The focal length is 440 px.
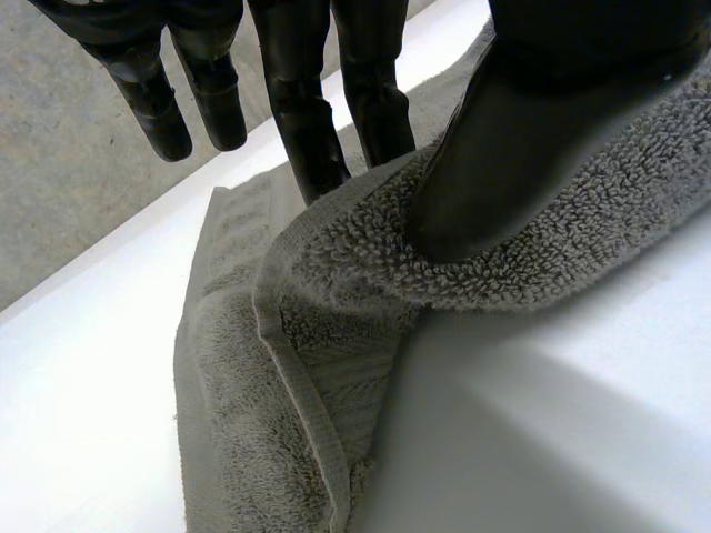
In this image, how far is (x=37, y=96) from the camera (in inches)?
22.24

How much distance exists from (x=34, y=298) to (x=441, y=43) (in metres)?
0.644

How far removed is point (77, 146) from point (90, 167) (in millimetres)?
31

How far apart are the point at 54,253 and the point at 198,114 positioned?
291 millimetres

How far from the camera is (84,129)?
23.67 inches

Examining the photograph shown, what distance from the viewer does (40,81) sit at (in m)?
0.563

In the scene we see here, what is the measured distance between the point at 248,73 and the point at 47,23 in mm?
261

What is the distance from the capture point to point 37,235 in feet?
1.995

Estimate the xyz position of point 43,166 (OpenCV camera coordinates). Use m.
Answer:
(-0.426, -0.142, 0.589)

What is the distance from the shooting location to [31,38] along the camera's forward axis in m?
0.547

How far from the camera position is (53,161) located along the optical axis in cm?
59.3

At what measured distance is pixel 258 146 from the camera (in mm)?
616

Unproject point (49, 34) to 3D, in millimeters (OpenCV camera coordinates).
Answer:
(-394, -302, 555)

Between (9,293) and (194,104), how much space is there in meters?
0.378

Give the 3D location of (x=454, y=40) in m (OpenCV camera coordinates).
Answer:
(0.134, -0.312, 0.589)

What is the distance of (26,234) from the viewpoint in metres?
0.602

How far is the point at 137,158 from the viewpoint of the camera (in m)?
0.643

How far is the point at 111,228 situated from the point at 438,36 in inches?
22.09
